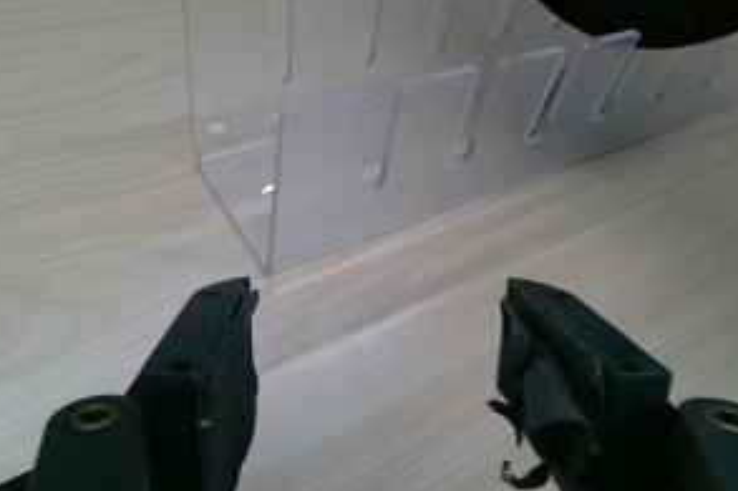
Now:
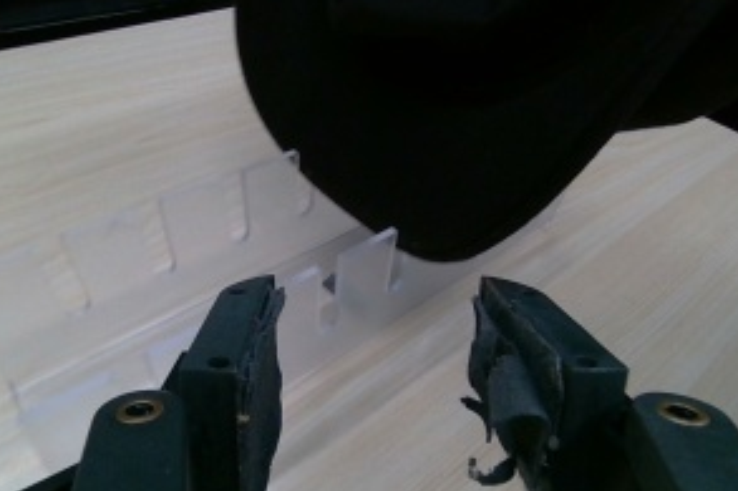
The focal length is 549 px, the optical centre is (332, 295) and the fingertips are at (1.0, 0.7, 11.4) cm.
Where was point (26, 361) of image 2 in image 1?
[217, 134]
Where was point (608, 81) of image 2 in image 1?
out of view
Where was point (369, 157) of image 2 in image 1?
out of view
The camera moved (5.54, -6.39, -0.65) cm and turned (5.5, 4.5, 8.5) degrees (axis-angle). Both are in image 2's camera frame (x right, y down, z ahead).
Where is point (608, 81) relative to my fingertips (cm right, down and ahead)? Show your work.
Match in image 1: out of view, so can't triangulate
Depth by eye ~ 14.6 cm
Right of the camera = (x - centre x) * depth / focal length = (608 - 332) * 14.6 / 549 = 7.3 cm
Down from the camera = (y - centre y) * depth / focal length = (81 - 295) * 14.6 / 549 = -5.7 cm
Offset = (right, down, depth) - fingertips = (7.3, -5.7, 14.6) - (1.0, 0.7, 11.4) = (6.3, -6.4, 3.2) cm
Would the fingertips close on that exact spot? no
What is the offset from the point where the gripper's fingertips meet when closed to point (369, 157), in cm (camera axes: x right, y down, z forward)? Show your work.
Match in image 1: out of view, so can't triangulate
Depth by eye ~ 22.1 cm
Right of the camera = (x - centre x) * depth / focal length = (369 - 332) * 22.1 / 549 = 1.5 cm
Down from the camera = (y - centre y) * depth / focal length = (157 - 295) * 22.1 / 549 = -5.6 cm
Offset = (right, down, depth) - fingertips = (1.5, -5.6, 22.1) - (1.0, 0.7, 11.4) = (0.5, -6.3, 10.7) cm
Would the fingertips close on that exact spot? no
